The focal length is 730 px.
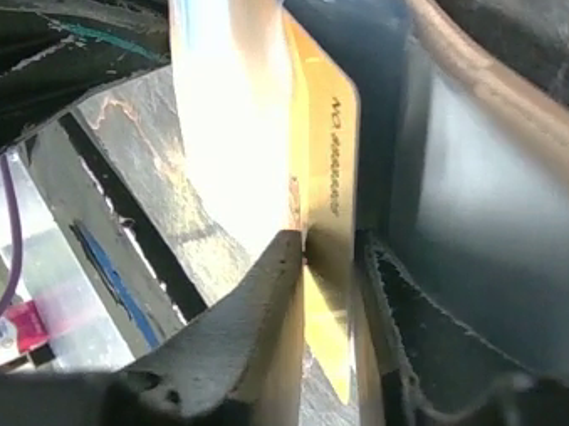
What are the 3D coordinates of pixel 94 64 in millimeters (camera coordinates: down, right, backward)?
(-37, -47, -182)

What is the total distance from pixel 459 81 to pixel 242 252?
13.2cm

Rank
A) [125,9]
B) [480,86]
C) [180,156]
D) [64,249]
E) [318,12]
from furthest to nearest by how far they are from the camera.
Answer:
[64,249] > [180,156] > [125,9] > [318,12] > [480,86]

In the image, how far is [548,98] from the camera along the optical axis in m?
0.099

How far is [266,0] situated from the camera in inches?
5.36

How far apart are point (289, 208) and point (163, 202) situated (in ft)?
0.463

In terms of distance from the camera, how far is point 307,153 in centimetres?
13.1

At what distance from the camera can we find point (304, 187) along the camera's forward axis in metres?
0.136

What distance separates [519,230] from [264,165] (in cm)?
7.1

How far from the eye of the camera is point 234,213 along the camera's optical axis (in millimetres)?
199

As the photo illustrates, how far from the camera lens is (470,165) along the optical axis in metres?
0.112

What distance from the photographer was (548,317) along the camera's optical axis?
110mm

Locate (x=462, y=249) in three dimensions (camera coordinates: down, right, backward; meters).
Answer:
(0.006, 0.030, -0.120)

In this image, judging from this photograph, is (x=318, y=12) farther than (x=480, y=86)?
Yes

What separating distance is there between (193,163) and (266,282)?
0.103m

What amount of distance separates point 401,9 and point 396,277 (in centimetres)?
4.3

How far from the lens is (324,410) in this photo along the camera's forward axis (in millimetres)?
222

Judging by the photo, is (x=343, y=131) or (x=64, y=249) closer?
(x=343, y=131)

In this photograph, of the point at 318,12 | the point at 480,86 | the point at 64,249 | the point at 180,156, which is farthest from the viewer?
the point at 64,249

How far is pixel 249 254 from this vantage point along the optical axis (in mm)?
226

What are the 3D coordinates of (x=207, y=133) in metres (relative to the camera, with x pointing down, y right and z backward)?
(-0.021, -0.019, -0.187)

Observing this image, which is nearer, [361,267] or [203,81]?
[361,267]
